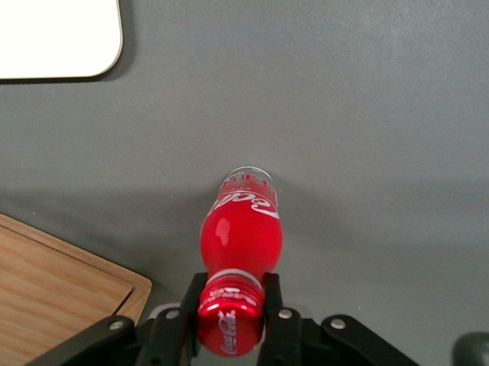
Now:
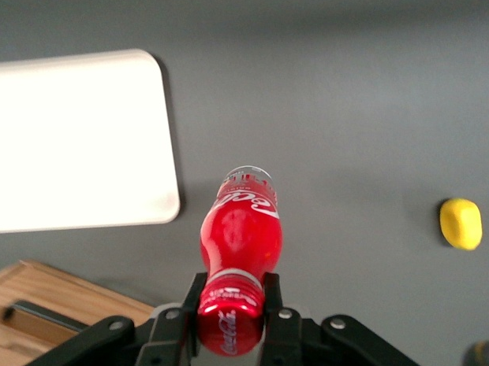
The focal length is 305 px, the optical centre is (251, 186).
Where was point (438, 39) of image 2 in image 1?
out of view
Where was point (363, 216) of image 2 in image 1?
[469, 84]
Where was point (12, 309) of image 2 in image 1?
out of view
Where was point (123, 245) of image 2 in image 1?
[18, 123]
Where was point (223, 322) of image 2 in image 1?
moved
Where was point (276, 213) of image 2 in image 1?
moved
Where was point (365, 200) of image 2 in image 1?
[478, 49]
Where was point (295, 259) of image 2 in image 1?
[332, 163]
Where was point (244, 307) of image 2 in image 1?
moved
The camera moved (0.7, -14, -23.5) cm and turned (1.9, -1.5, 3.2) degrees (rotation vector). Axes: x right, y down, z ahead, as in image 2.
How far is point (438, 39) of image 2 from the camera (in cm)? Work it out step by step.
Match in image 1: out of view, so can't triangulate
Depth: about 42.9 cm
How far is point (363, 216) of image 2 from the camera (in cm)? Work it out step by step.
Match in image 1: (469, 84)
Lens distortion: small
With the camera's turn undone = (469, 84) rotated by (-1.9, 1.5, -3.2) degrees = (473, 81)
Parallax in y = 81 - 216 = -135 px
Pixels from centre = 81 - 186 = -105 px
Depth = (focal length * move down - pixels from centre * move ahead) / parallax = (305 * (-14) - (-105) * (-23.5)) / (-135) = (-4270 - 2467.5) / (-135) = -6737.5 / (-135) = 49.9 cm
